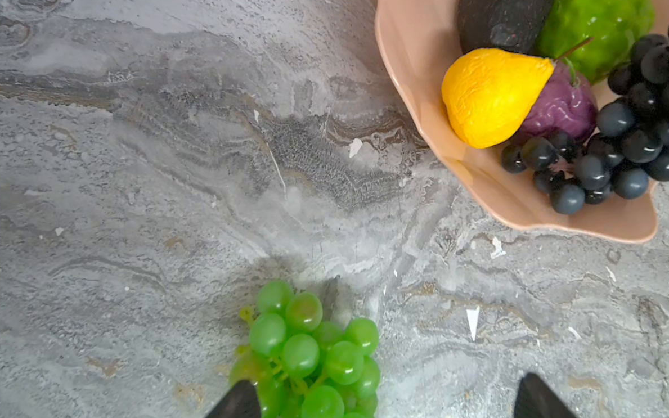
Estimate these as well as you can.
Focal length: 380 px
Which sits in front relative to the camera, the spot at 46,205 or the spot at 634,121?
the spot at 634,121
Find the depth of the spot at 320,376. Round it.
0.19 m
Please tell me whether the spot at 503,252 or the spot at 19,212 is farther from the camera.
the spot at 503,252
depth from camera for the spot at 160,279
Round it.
0.22 m
